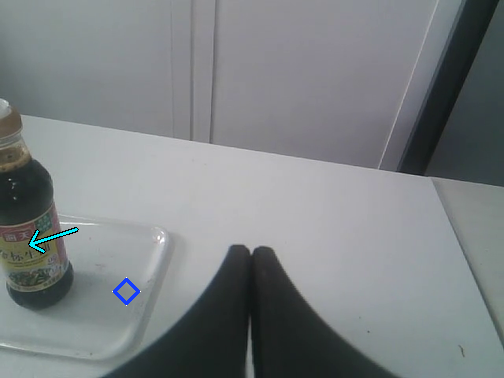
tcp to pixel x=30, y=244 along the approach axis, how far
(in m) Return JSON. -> {"result_m": 0.234}
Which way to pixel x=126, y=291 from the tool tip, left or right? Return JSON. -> {"result": "left"}
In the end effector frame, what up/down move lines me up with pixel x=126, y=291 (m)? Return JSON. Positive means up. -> {"up_m": -0.227}
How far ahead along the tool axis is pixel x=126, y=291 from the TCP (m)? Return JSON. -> {"result_m": 0.289}
